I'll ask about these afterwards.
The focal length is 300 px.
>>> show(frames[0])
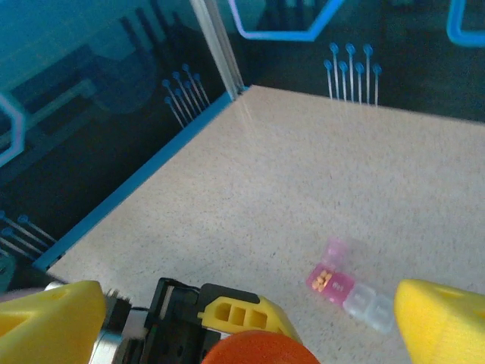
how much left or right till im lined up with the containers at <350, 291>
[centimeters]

14cm right

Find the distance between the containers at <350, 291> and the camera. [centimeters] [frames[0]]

39cm

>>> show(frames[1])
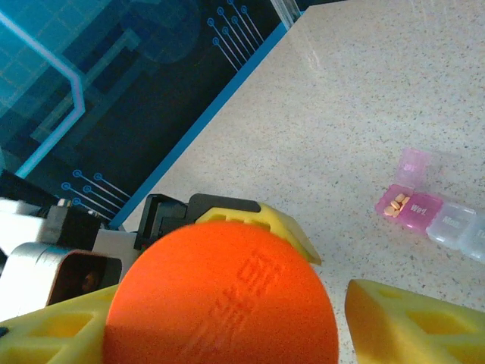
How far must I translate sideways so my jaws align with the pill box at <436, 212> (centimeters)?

19cm right

